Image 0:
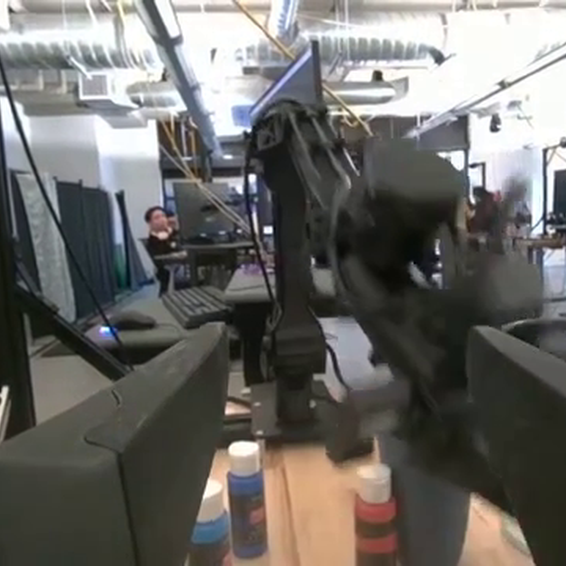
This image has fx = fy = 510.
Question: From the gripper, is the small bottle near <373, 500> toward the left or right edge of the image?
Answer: right

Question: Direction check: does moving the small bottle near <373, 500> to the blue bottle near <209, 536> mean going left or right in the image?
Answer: left

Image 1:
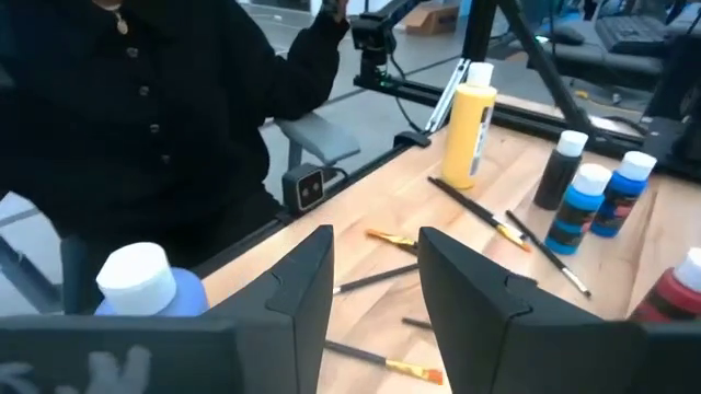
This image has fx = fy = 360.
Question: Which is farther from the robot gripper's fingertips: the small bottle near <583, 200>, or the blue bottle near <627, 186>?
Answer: blue bottle

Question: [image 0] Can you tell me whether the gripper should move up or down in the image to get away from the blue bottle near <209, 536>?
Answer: up

